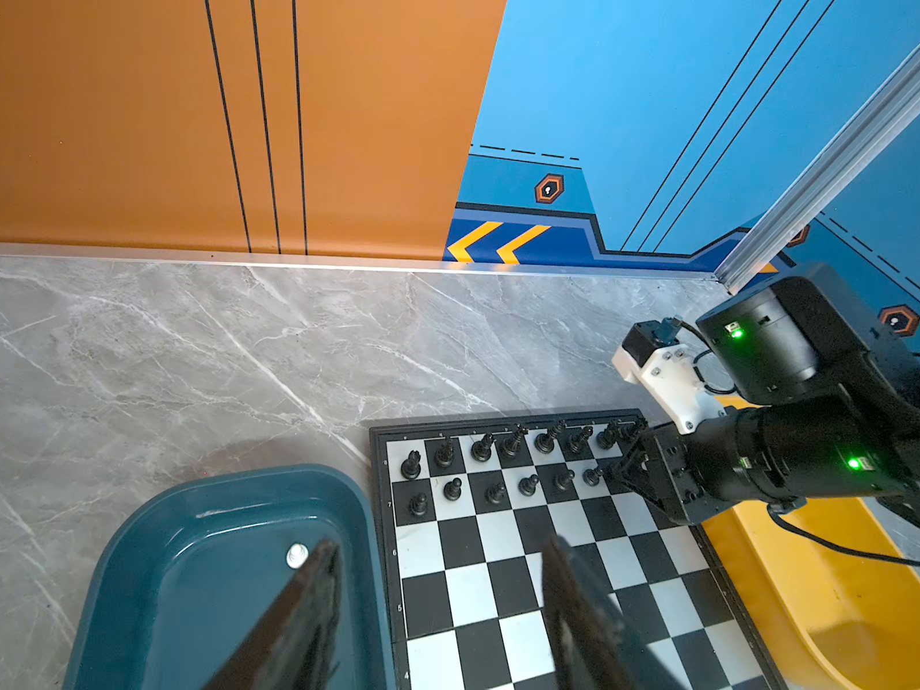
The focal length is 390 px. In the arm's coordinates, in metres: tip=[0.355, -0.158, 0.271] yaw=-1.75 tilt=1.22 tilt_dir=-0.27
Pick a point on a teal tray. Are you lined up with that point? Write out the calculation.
Teal tray: at (237, 495)
Going straight down, the gripper lands at: (357, 663)
Offset right in the image ≈ -0.103 m
Offset up in the image ≈ 0.089 m
Image right, in the arm's axes = (cos(yaw), sin(yaw)) = (cos(-1.75), sin(-1.75)) = (-0.178, -0.984)
Image up, in the arm's axes = (-sin(yaw), cos(yaw)) = (0.984, -0.178)
Move = offset right · image right + offset up · image up = -0.103 · (-0.178, -0.984) + 0.089 · (0.984, -0.178) = (0.106, 0.086) m
New position = tip + move = (0.355, -0.158) + (0.106, 0.086) = (0.461, -0.072) m
Length of the move = √(0.106² + 0.086²) = 0.136 m
Lined up (within 0.02 m)? 0.136 ≥ 0.02, so no
